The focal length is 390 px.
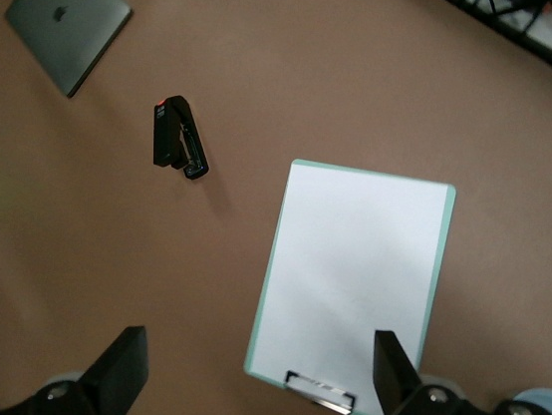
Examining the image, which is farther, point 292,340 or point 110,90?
point 110,90

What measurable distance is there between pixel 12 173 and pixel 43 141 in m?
0.102

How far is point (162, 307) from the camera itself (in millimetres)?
617

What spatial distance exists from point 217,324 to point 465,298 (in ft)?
1.118

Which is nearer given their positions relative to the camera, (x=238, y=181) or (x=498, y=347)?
(x=498, y=347)

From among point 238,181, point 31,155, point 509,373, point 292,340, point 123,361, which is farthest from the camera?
point 31,155

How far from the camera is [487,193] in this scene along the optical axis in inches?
17.72

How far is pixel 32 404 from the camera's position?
0.348ft

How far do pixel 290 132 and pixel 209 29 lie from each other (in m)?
0.244

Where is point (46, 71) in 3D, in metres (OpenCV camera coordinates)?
(-0.463, -0.275, 0.781)

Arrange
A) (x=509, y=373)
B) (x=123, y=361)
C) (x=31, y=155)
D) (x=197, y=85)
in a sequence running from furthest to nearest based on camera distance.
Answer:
(x=31, y=155) > (x=197, y=85) > (x=509, y=373) > (x=123, y=361)

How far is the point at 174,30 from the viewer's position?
67.1 centimetres

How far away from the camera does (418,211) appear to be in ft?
1.568

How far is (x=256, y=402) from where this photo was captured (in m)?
0.537

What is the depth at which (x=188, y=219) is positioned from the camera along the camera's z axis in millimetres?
615

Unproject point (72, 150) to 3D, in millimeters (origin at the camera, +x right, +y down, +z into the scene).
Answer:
(-386, -109, 738)

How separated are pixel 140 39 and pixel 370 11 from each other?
416mm

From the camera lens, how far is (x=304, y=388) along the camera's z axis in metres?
0.507

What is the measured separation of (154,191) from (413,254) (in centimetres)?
41.9

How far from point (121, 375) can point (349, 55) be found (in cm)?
51.6

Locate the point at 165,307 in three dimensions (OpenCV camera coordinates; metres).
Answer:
(-0.173, 0.157, 0.615)

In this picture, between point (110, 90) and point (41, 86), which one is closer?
point (110, 90)

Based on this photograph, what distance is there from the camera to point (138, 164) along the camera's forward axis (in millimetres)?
670
